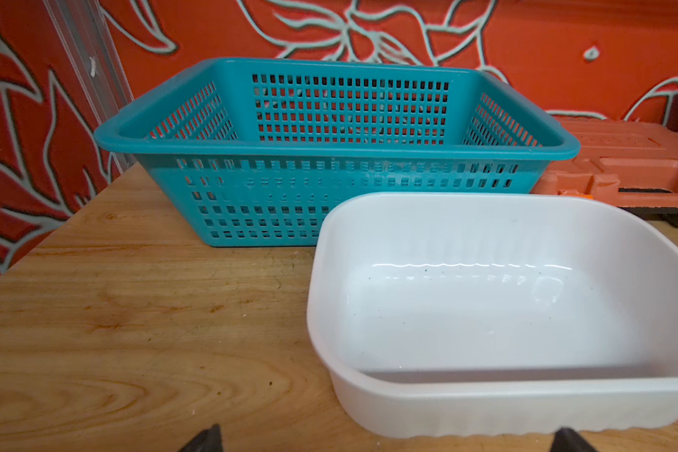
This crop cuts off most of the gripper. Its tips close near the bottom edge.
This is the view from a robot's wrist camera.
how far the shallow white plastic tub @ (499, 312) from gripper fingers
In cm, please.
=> 18.5 cm in a straight line.
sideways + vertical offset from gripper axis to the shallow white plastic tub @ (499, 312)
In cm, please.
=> It's 8.6 cm right and 6.5 cm down.
